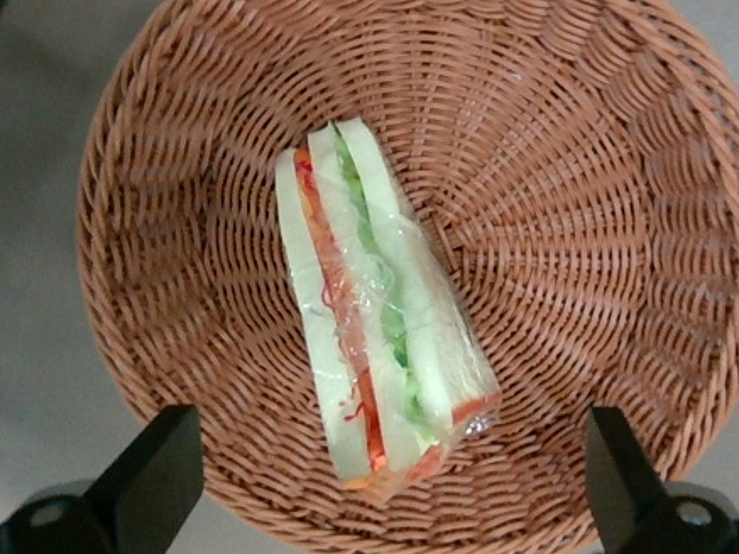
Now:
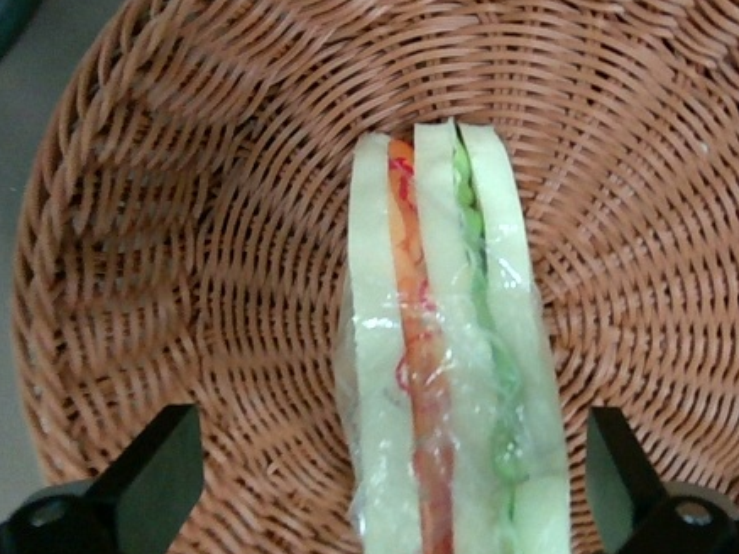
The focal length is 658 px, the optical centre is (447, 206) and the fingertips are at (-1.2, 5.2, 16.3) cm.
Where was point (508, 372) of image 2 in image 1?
[387, 275]
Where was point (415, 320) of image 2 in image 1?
[328, 262]
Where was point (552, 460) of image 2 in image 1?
[423, 317]
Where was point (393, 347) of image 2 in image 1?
[317, 283]
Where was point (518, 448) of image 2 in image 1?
[400, 316]
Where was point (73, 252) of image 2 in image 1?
[121, 294]
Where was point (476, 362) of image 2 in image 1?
[367, 274]
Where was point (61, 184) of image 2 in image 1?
[97, 252]
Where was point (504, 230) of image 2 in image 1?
[376, 186]
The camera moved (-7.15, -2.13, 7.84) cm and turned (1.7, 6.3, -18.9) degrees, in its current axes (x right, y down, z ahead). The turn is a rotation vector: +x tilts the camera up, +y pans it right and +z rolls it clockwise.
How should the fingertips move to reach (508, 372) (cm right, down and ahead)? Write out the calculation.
In image 1: (387, 275)
Lens distortion: small
With the camera's turn undone = (387, 275) rotated by (-1.7, -6.3, 18.9) degrees = (291, 260)
Disparity in x = 291 - 508 = -217 px
Pixels from centre = 291 - 447 = -156 px
Depth = (focal length * move right - pixels from centre * move ahead) / disparity = (658 * (-7.15) - (-156) * 7.84) / (-217) = (-4704.7 - (-1223.04)) / (-217) = -3481.66 / (-217) = 16.0 cm
Right of the camera = (x - centre x) * depth / focal length = (508 - 447) * 16.0 / 658 = 1.5 cm
Down from the camera = (y - centre y) * depth / focal length = (372 - 206) * 16.0 / 658 = 4.0 cm
From the fingertips = (right, down, depth) - fingertips = (1.5, 4.0, 16.0) - (-1.2, 5.2, 16.3) = (2.7, -1.2, -0.3) cm
If I closed now, would that point be between the fingertips? maybe
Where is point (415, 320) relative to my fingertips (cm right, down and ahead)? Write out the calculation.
In image 1: (328, 262)
Lens distortion: small
With the camera's turn undone = (328, 262) rotated by (-1.7, -6.3, 18.9) degrees = (237, 228)
Disparity in x = 237 - 415 = -178 px
Pixels from centre = 237 - 447 = -210 px
Depth = (focal length * move right - pixels from centre * move ahead) / disparity = (658 * (-7.15) - (-210) * 7.84) / (-178) = (-4704.7 - (-1646.4)) / (-178) = -3058.3 / (-178) = 17.2 cm
Right of the camera = (x - centre x) * depth / focal length = (415 - 447) * 17.2 / 658 = -0.8 cm
Down from the camera = (y - centre y) * depth / focal length = (320 - 206) * 17.2 / 658 = 3.0 cm
From the fingertips = (right, down, depth) - fingertips = (-0.8, 3.0, 17.2) - (-1.2, 5.2, 16.3) = (0.4, -2.2, 0.9) cm
If I closed now, would that point be between the fingertips? no
